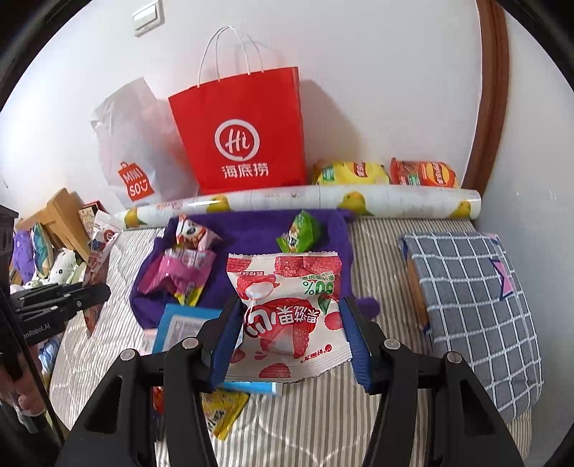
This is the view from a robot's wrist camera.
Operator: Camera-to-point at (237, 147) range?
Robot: around 364 millimetres
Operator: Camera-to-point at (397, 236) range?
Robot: around 371 millimetres
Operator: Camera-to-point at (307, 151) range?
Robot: around 486 millimetres
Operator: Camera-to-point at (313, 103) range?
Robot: around 403 millimetres
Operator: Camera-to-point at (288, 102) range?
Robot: around 301 millimetres
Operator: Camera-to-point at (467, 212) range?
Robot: around 349 millimetres
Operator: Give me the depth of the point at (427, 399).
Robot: around 181 millimetres
